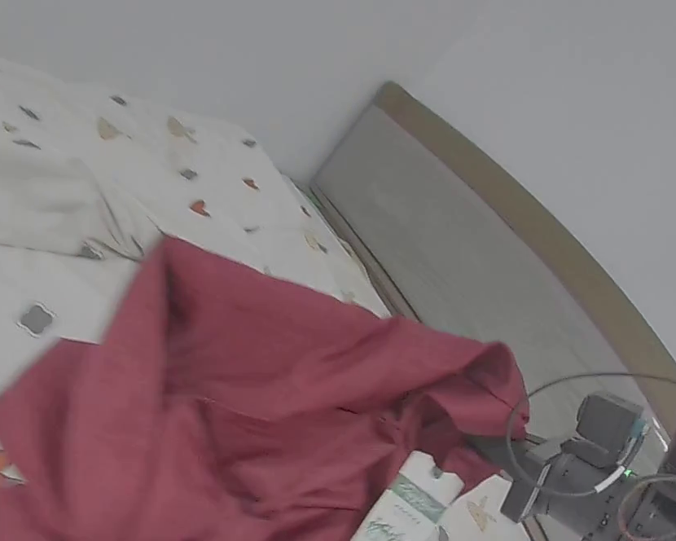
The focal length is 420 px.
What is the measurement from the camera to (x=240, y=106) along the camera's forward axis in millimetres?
1107

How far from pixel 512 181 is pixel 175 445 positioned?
1.049m

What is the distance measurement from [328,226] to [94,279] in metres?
0.852

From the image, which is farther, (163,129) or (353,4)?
(353,4)

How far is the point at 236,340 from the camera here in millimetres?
288

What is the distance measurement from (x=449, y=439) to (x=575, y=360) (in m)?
0.647

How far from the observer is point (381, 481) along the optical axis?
0.311 m

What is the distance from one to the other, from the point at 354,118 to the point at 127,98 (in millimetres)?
713

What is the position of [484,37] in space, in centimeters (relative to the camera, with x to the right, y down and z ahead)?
(47.0, -71.1, 129.0)

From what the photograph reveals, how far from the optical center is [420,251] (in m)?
1.112

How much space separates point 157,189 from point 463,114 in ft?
3.177

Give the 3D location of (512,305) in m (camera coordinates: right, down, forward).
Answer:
(0.378, 0.063, 0.931)

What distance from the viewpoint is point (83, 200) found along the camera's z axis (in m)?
0.474

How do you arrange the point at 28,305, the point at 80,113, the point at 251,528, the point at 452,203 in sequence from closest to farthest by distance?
1. the point at 251,528
2. the point at 28,305
3. the point at 80,113
4. the point at 452,203

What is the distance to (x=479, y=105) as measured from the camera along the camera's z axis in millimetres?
1260

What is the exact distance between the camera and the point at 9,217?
0.416 m

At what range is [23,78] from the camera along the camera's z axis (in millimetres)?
641

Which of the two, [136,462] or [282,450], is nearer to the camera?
[136,462]

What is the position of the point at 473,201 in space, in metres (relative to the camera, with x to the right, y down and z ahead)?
(0.321, -0.166, 1.045)

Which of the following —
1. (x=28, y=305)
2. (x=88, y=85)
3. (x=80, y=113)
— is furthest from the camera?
(x=88, y=85)

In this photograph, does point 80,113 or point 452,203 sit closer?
point 80,113

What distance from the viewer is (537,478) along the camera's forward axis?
275mm

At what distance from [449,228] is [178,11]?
0.784 metres
